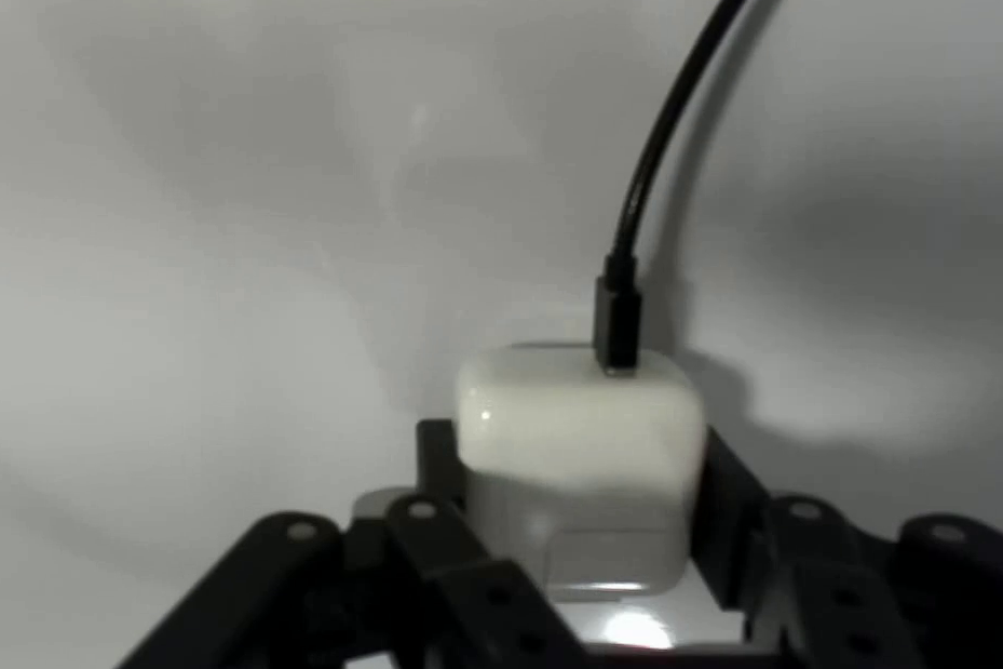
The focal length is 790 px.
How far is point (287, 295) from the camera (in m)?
0.175
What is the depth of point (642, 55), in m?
0.154
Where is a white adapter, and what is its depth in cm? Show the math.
Pixel: (581, 440)
Opposite edges: (579, 347), (583, 600)
Size in the image = √((583 - 579)² + (600 - 347)²) = 253 px
Physical size ≈ 4.8 cm
Distance from the camera = focal length × physical size / size in the image = 790 × 4.8 / 253 = 15.0 cm
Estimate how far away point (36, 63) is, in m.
0.157
